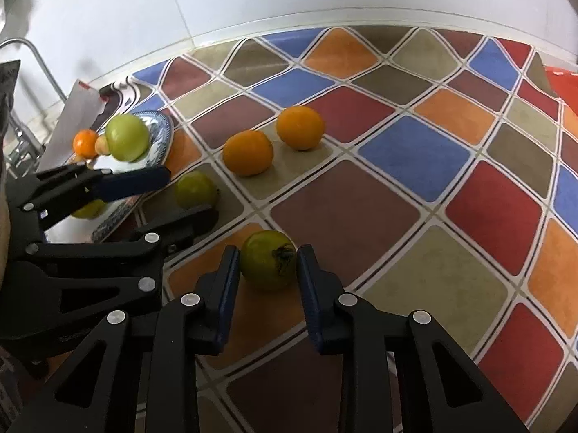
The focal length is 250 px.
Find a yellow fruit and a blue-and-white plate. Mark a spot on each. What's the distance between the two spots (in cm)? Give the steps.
Yellow fruit: pixel (299, 125), depth ~ 16.8 cm
Blue-and-white plate: pixel (70, 230), depth ~ 18.8 cm
Offset across the image ~ 23.1 cm
Depth offset = 18.8 - 16.8 = 2.0 cm
Total distance = sqrt(offset across the image**2 + depth offset**2) = sqrt(23.1**2 + 2.0**2) = 23.2 cm
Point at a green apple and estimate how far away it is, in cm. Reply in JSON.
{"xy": [126, 132], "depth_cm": 20.7}
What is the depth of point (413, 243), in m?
0.119
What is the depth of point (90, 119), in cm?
34.8
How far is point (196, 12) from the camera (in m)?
0.279
